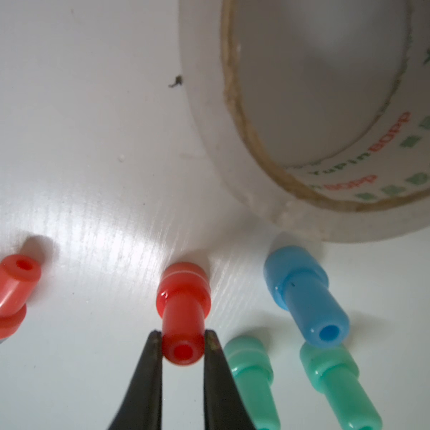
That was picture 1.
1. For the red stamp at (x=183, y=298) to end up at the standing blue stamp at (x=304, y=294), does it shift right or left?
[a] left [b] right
b
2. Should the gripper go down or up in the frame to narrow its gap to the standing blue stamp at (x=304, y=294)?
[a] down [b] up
b
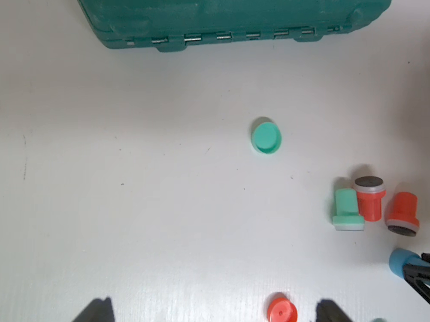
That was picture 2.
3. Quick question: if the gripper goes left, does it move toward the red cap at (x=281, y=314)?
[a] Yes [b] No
b
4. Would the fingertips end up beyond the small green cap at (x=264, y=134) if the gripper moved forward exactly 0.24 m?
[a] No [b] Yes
b
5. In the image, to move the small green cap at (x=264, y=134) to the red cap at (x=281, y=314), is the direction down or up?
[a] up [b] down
b
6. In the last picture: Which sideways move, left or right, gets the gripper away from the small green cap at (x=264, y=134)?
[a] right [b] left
b
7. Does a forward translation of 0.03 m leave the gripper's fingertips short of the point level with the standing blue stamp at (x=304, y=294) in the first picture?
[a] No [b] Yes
a
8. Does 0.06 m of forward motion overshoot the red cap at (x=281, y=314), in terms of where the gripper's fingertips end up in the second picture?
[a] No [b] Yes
a
